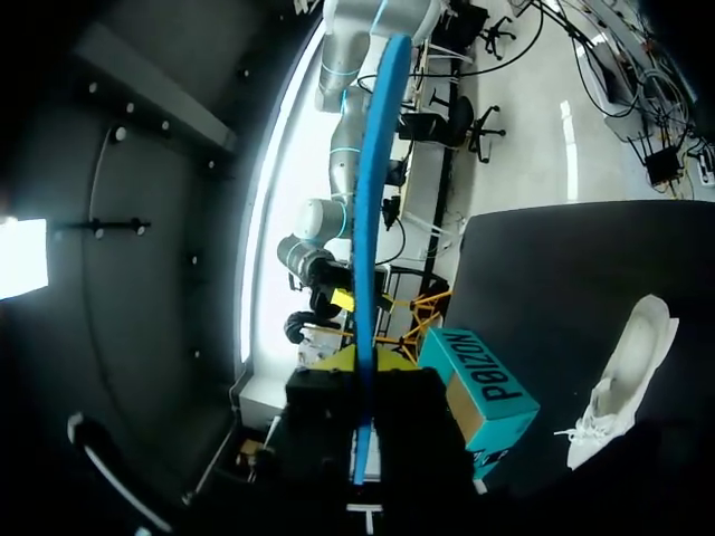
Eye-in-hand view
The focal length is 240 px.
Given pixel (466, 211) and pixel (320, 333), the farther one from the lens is pixel (320, 333).
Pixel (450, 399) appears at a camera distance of 0.68m.
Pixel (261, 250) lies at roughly 3.23m from the camera.
